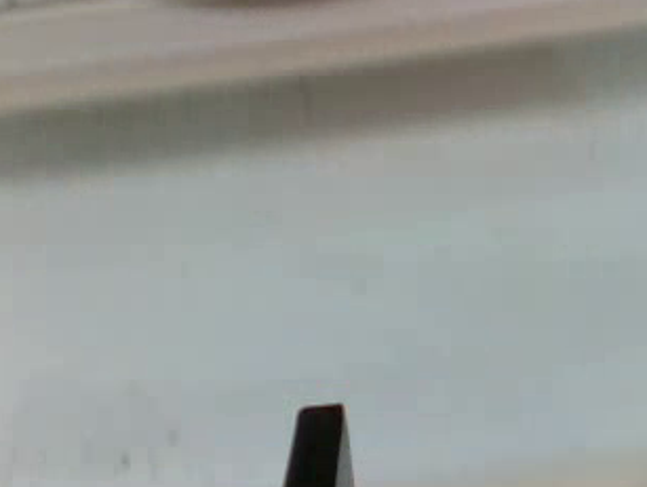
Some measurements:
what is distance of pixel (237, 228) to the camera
417 millimeters
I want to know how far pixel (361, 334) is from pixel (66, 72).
124 millimeters
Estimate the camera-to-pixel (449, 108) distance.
423 millimeters
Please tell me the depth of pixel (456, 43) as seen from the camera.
404 millimeters
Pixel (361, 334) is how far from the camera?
399 millimeters
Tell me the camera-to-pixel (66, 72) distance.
410 millimeters
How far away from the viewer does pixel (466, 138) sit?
419 millimeters
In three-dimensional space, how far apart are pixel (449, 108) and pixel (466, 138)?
12 millimeters
